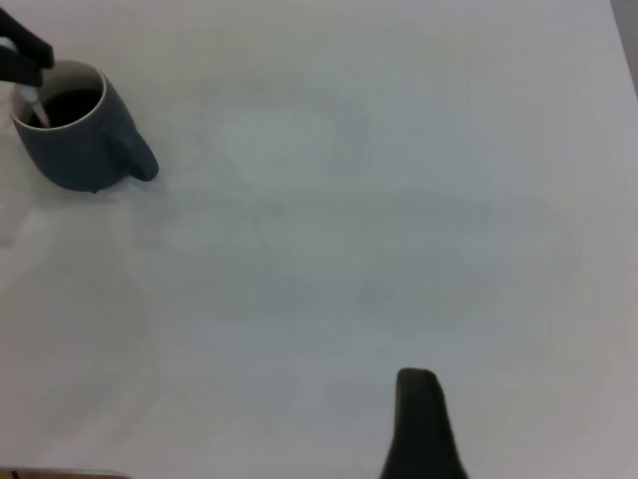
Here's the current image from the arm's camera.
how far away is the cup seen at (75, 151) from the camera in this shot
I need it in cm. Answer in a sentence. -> The cup seen at (75, 151) lies at roughly 51.2 cm from the camera.
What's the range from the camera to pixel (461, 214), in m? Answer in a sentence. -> Along the camera's viewing axis, pixel (461, 214) is 0.558 m out.
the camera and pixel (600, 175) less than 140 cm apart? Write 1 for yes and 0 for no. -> 1
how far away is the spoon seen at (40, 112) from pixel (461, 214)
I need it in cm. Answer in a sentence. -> The distance from pixel (461, 214) to the spoon seen at (40, 112) is 38.4 cm.
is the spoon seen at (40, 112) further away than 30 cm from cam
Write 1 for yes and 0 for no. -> 1
